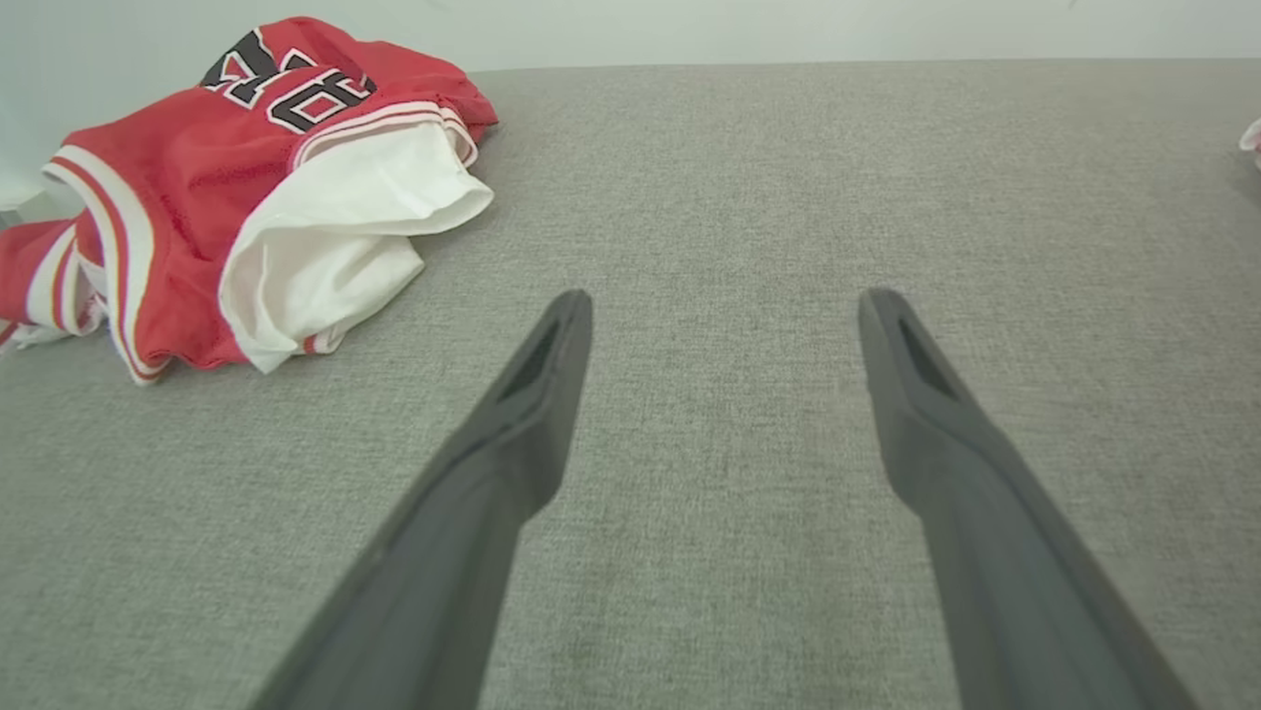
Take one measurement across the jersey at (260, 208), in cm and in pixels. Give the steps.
Actual size ≈ 22.9 cm
Opposite edges: (19, 348), (475, 85)
Size in the image = sqrt((475 - 19)^2 + (348 - 85)^2) = 526 px
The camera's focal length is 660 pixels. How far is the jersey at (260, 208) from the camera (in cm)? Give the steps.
Depth = focal length * actual size / size in the image = 660 * 22.9 / 526 = 28.7 cm
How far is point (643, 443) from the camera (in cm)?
19.6
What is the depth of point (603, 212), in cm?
28.4
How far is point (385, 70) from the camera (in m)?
0.323
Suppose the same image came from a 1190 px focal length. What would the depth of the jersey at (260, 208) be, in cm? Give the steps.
Depth = focal length * actual size / size in the image = 1190 * 22.9 / 526 = 51.8 cm
